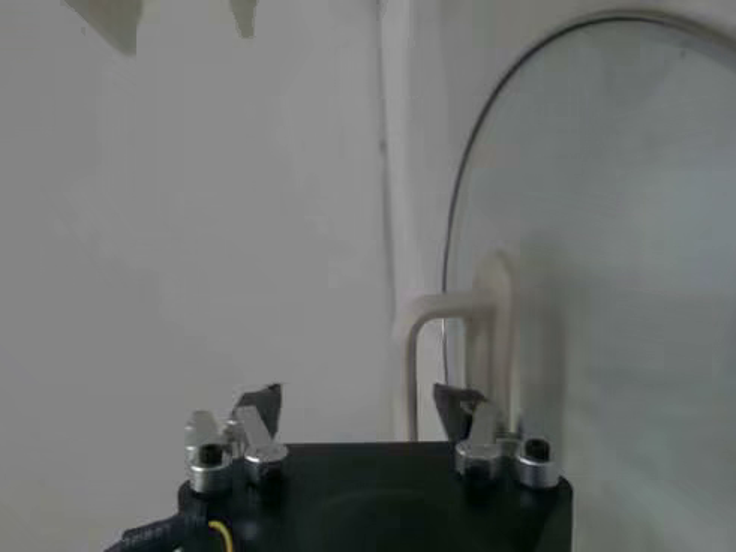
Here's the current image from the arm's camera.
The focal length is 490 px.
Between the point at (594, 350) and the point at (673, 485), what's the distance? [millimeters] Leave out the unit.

53

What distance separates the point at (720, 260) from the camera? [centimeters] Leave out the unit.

14.0

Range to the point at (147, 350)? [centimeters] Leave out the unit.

53.1

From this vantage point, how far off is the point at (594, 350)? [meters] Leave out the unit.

0.198

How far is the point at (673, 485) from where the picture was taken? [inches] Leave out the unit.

6.4

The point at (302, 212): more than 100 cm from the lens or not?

no

